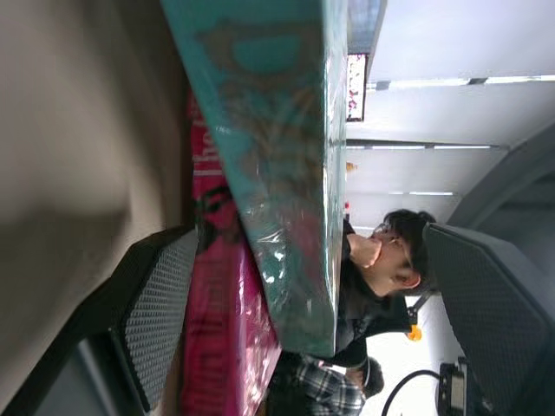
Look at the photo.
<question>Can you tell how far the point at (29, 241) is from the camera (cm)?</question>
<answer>6.8 cm</answer>
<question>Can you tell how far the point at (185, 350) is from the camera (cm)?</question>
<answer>11.8 cm</answer>
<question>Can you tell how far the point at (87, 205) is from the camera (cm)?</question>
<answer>8.2 cm</answer>
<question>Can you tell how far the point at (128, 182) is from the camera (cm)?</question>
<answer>9.6 cm</answer>
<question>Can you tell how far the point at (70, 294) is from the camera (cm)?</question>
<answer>7.8 cm</answer>
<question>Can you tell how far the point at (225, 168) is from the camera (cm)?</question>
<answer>9.3 cm</answer>
